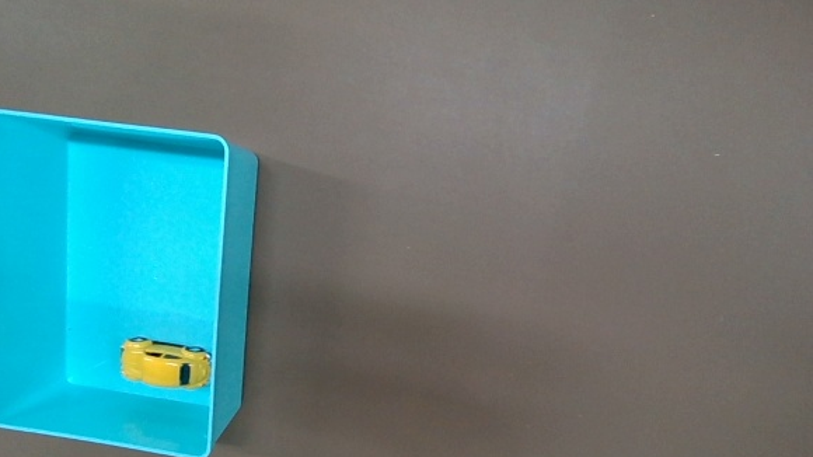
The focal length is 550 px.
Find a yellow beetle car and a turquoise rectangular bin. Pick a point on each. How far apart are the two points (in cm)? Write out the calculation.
Yellow beetle car: at (156, 363), depth ≈ 59.9 cm
Turquoise rectangular bin: at (119, 226), depth ≈ 61.9 cm
Difference across the image ≈ 16.2 cm
Depth difference = 61.9 - 59.9 = 2.0 cm
Total distance = √(difference across the image² + depth difference²) = √(16.2² + 2.0²) = 16.3 cm
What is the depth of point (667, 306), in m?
0.577
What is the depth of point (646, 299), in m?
0.578
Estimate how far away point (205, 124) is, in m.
0.595
